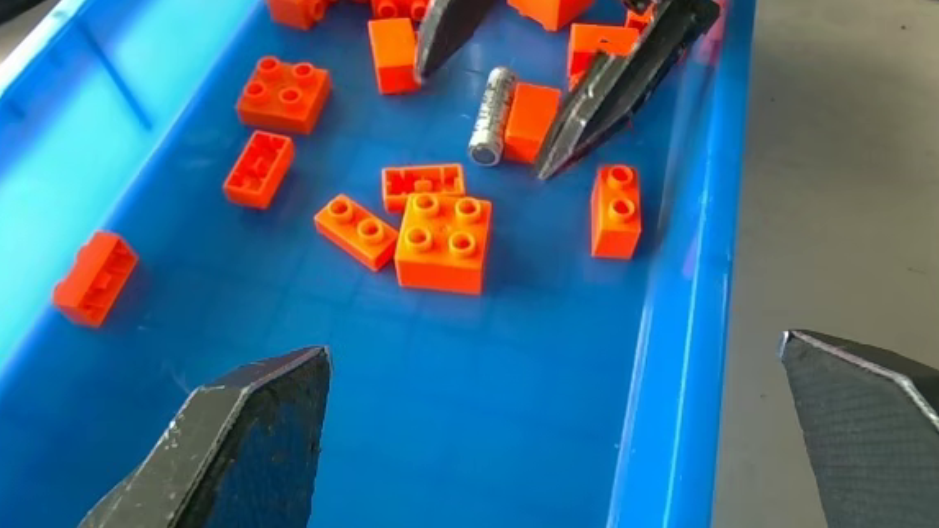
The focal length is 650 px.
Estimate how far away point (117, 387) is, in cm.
21.2
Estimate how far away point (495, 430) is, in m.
0.209
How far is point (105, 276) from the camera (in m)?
0.222
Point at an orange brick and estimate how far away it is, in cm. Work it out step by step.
Position in the image: (443, 236)
Edges: (437, 288), (447, 197)
Span in the image = √((447 − 437)² + (288 − 197)²) = 92 px
Real span ≈ 3.2 cm
Depth = focal length × real span / span in the image = 650 × 3.2 / 92 = 22.6 cm
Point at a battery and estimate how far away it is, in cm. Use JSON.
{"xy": [487, 138], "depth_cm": 24.9}
